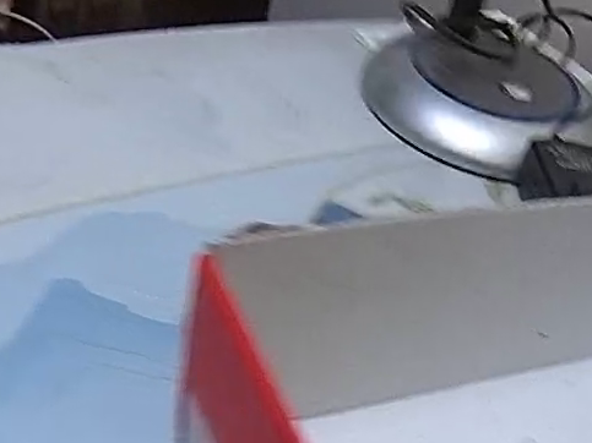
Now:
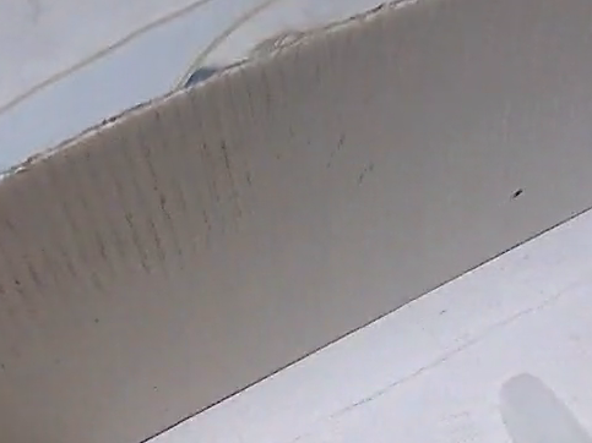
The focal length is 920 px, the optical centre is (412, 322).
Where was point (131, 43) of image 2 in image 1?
[280, 167]
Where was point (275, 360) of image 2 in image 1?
[378, 394]
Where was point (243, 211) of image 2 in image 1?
[411, 292]
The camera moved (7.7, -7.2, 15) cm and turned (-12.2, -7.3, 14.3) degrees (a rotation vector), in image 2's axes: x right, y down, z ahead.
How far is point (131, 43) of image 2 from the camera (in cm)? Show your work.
Same point in image 1: (280, 167)
Lens distortion: too large to triangulate
Depth ≈ 38.1 cm
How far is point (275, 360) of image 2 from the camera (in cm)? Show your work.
Same point in image 1: (378, 394)
Lens distortion: small
Corrected for the turn = (378, 394) rotated by (12.2, 7.3, -14.3) degrees = (489, 190)
Disparity in x = 489 - 275 = 214 px
Pixels from centre = 489 - 412 = 77 px
Depth = (focal length · move right - pixels from centre · move ahead) / disparity = (920 · 7.7 - 77 · 15) / 214 = (7084 - 1155) / 214 = 5929 / 214 = 27.7 cm
